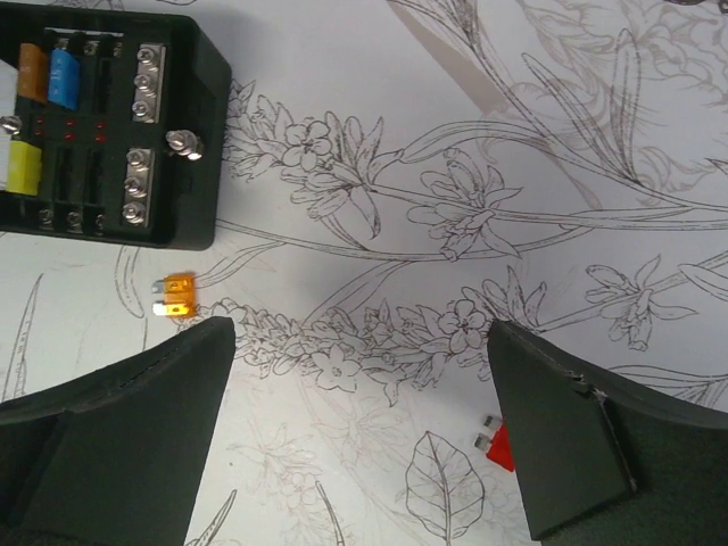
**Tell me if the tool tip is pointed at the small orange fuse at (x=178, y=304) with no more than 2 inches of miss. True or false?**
false

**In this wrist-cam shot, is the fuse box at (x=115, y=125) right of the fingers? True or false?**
false

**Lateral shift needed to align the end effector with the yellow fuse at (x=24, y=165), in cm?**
Estimate: 12.4 centimeters left.

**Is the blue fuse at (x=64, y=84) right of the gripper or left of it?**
Left.

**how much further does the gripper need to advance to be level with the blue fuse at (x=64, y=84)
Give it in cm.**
The blue fuse at (x=64, y=84) is 7.8 centimeters ahead.

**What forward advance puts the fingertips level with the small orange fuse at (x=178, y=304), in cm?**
Something like 3.3 centimeters.

